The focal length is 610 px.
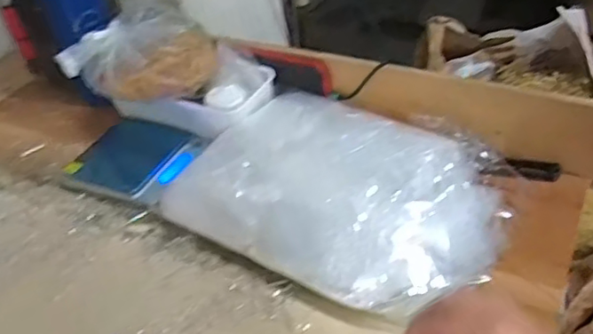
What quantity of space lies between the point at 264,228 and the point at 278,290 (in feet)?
0.178

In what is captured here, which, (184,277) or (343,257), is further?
(184,277)

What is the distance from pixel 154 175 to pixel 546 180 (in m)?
0.402

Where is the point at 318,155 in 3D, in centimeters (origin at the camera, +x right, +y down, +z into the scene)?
(2.1, -1.1, 57.4)

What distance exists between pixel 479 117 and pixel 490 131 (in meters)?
0.017

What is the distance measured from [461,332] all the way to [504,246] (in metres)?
0.195

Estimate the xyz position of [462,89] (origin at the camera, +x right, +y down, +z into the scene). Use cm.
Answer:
(17.0, -7.9, 60.7)

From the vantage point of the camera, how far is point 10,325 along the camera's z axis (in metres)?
0.553

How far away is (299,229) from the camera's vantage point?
52.1 centimetres

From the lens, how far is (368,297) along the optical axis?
487 mm

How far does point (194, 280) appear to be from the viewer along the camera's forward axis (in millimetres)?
555

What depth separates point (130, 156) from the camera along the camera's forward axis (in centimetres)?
72.4

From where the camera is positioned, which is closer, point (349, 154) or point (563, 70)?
point (349, 154)

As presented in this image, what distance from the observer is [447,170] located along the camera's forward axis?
55.2 centimetres

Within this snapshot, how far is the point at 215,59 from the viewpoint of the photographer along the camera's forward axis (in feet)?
2.158

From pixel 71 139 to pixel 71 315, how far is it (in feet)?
0.801

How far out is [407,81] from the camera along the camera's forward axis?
2.087 ft

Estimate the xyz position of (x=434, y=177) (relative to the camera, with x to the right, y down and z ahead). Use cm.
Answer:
(12.6, 0.9, 54.3)

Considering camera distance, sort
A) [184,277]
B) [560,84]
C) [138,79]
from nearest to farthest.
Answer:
[184,277] → [138,79] → [560,84]

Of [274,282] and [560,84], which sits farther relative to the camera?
[560,84]

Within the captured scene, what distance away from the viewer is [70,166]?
660 millimetres

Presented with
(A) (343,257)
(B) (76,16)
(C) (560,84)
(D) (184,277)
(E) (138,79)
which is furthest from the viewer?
(C) (560,84)

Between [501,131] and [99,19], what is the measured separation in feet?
1.527
